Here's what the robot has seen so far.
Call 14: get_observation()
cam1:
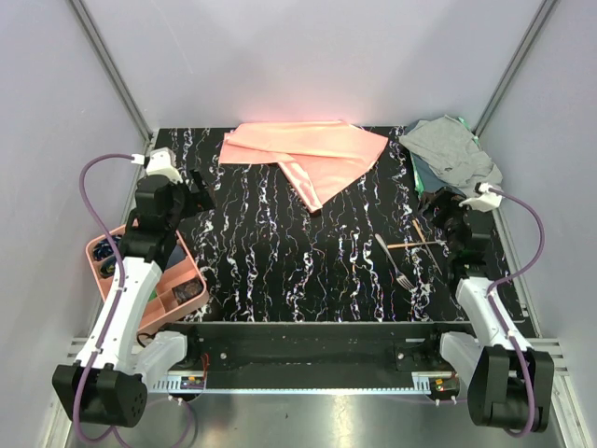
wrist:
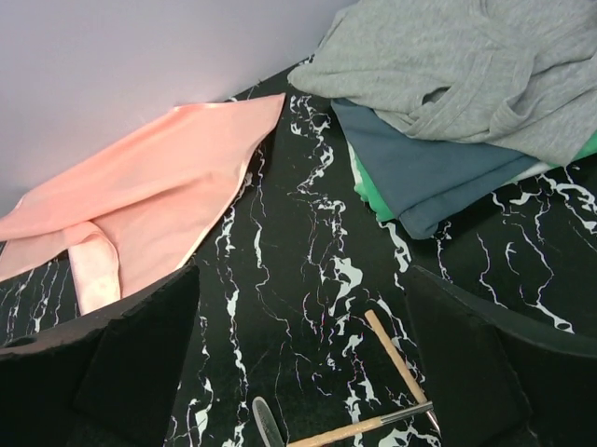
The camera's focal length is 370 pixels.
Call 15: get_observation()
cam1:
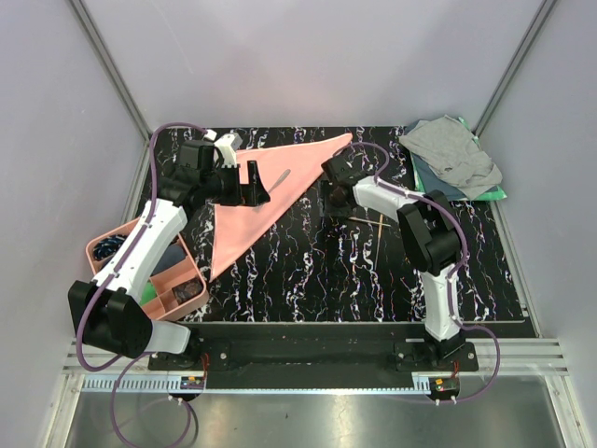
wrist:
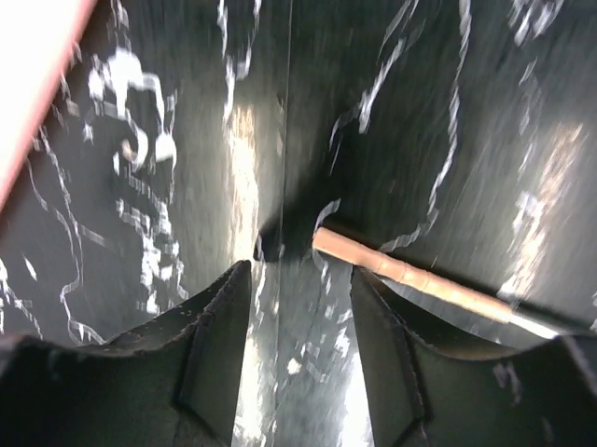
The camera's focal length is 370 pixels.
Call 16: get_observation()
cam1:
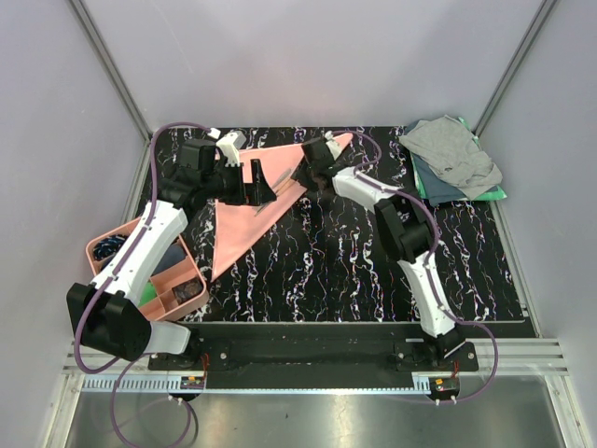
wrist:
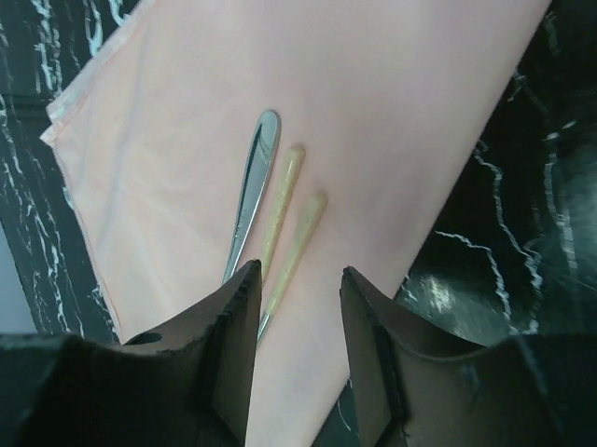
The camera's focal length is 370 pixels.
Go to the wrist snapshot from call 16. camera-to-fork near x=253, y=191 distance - 0.201 m
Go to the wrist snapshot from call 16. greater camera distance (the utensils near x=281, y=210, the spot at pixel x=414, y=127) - The utensils near x=281, y=210
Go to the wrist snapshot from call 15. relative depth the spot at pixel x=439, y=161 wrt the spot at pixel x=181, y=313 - 0.034 m
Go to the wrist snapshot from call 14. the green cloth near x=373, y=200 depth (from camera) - 0.334 m
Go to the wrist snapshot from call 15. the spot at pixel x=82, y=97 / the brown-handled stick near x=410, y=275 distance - 0.148 m
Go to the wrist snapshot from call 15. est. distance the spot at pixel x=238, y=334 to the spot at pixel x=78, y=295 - 0.114 m
